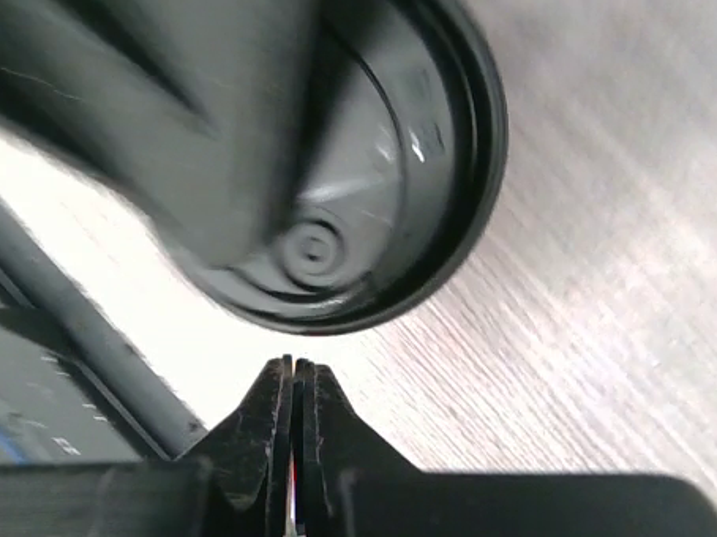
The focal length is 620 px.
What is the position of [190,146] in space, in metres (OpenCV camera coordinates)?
(-0.028, -0.020, 0.101)

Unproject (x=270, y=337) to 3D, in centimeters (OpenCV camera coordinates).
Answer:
(-3.7, 2.9, 25.5)

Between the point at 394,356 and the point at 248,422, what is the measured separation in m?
0.15

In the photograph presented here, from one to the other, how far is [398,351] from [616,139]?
0.351ft

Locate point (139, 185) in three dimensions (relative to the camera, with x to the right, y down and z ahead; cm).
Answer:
(-3.9, -1.5, 10.8)

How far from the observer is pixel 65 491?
32mm

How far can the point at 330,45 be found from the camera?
4.66 inches

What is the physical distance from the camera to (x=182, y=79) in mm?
92

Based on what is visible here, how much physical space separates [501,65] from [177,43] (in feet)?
0.49

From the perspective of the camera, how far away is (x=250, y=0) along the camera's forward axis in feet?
0.27

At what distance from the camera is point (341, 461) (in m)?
0.09

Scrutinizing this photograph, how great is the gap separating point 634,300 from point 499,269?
0.153ft

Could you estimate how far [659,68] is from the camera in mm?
203

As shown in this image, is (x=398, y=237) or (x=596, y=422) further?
(x=596, y=422)

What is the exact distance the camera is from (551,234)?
0.728 feet

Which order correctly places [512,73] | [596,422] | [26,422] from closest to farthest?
[512,73] < [596,422] < [26,422]

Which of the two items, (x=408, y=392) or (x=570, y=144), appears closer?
(x=570, y=144)

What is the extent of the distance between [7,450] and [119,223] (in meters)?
0.15

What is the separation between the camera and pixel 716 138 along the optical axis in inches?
8.04

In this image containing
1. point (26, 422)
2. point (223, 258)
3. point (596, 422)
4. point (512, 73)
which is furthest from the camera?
point (26, 422)

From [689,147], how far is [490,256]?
0.232 feet

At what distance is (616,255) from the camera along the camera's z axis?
0.22m
